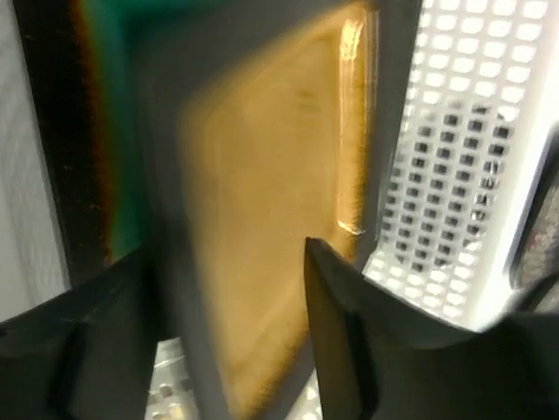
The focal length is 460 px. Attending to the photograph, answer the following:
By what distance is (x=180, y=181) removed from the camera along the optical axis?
4.67 inches

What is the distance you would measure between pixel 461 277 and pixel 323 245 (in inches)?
7.34

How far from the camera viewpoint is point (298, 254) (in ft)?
0.714

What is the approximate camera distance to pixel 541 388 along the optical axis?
3.4 cm

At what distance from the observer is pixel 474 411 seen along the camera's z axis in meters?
0.044

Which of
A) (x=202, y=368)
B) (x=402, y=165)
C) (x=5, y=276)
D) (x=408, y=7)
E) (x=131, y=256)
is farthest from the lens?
(x=402, y=165)

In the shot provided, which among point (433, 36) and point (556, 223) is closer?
point (433, 36)

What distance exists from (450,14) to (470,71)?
31 millimetres

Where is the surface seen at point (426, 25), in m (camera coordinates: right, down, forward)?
(0.079, -0.099, 0.249)

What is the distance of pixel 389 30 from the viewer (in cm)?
23.1

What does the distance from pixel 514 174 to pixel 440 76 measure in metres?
0.065

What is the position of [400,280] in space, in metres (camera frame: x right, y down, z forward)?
(0.082, 0.048, 0.321)

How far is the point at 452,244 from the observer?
28.6cm

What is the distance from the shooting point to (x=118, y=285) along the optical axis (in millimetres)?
99

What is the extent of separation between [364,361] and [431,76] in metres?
0.222

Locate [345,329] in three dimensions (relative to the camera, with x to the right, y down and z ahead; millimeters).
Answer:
(12, 21, 84)

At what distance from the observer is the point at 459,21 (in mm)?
238

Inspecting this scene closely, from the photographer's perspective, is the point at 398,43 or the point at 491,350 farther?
the point at 398,43

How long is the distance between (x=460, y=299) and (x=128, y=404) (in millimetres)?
242

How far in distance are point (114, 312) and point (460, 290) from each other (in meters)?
0.250

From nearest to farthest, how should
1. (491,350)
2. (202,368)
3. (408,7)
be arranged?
1. (491,350)
2. (202,368)
3. (408,7)

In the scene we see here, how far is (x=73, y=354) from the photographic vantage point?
71 mm

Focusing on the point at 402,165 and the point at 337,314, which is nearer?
the point at 337,314
